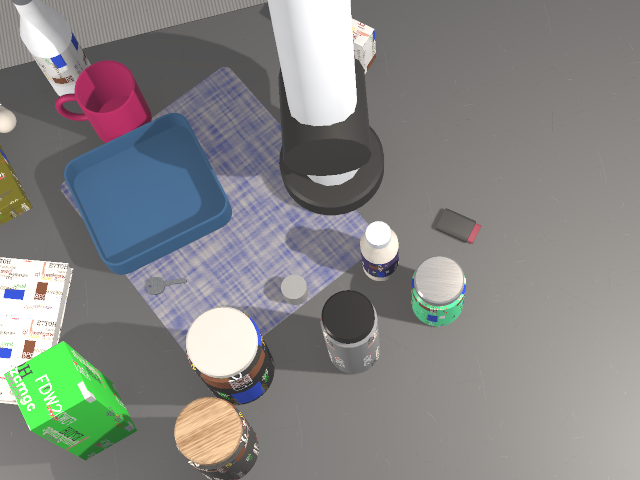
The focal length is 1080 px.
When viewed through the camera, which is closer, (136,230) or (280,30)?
(280,30)

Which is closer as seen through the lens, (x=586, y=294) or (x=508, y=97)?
(x=586, y=294)

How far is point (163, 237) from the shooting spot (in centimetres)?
139.3

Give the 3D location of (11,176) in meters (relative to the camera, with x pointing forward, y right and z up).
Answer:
(1.401, -0.401, 0.083)

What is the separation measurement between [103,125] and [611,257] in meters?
0.665

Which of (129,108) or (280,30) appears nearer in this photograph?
(280,30)

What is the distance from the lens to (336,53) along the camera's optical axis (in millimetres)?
1071

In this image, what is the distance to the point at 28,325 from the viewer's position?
4.417 ft

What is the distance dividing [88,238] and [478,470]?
57.6cm

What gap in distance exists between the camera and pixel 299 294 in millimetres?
1329

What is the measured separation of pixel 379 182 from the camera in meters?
1.381

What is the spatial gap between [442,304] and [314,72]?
32.3 cm

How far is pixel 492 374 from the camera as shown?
1.302 metres

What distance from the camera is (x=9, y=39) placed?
2.626 m

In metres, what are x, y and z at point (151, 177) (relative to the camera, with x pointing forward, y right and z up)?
(1.424, -0.223, 0.083)

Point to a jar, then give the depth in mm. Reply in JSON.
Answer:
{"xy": [230, 355], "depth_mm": 1182}

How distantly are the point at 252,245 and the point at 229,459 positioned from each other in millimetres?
312

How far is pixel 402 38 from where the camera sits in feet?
4.824
